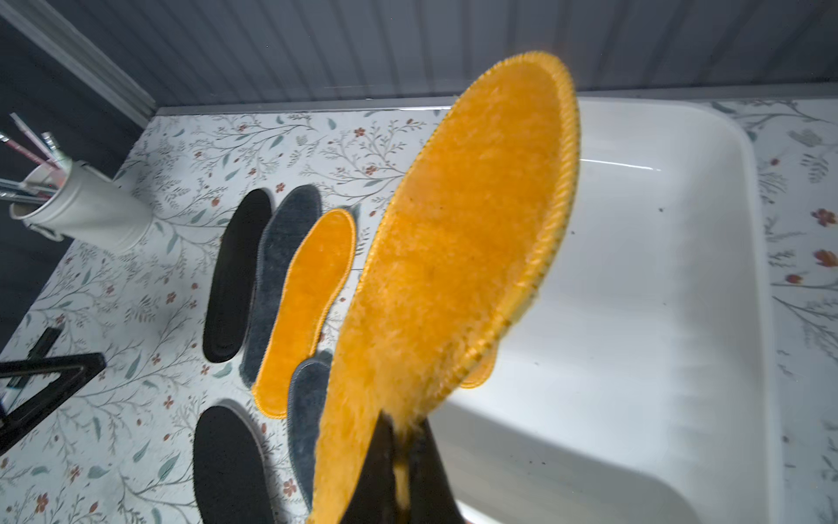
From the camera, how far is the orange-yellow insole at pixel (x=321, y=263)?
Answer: Approximately 37.0 cm
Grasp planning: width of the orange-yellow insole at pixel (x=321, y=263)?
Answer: Approximately 5.8 cm
